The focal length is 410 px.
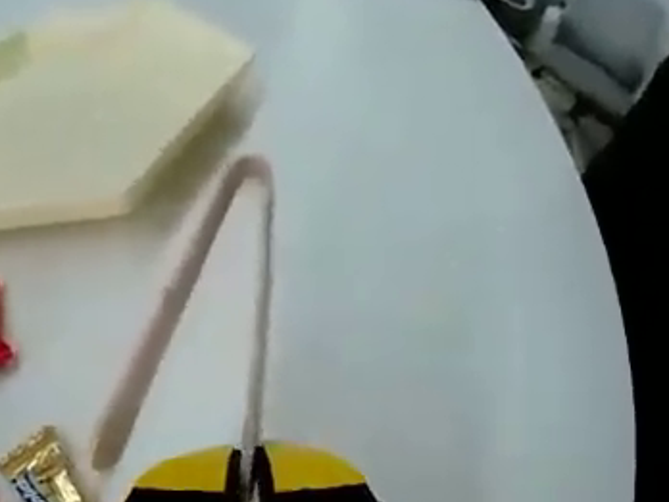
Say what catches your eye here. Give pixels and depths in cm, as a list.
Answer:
- gold-wrapped bar (43, 483): 8.8 cm
- white counter (443, 264): 18.0 cm
- pale yellow hexagonal tray (79, 110): 19.4 cm

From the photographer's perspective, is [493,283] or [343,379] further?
[493,283]

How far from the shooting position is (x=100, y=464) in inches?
4.09

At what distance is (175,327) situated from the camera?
0.455 ft

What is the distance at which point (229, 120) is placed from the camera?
0.696ft

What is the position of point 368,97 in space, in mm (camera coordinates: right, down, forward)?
(25, -97, 249)

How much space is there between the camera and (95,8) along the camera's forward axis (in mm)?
299

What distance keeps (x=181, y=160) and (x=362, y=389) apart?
0.14 meters

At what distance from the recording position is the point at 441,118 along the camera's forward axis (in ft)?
0.82

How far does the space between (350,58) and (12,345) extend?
0.912 feet

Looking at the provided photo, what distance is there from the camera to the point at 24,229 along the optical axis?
0.15 m

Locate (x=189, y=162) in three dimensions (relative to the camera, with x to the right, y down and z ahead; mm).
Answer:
(-70, -44, 188)

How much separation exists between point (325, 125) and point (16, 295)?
0.18 meters

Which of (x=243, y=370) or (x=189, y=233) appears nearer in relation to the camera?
(x=243, y=370)

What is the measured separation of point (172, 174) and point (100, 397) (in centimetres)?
11.0

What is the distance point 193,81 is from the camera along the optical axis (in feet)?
0.70

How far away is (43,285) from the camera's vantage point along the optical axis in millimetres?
135

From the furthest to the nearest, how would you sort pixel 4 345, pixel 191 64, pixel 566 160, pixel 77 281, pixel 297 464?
pixel 566 160
pixel 191 64
pixel 77 281
pixel 4 345
pixel 297 464
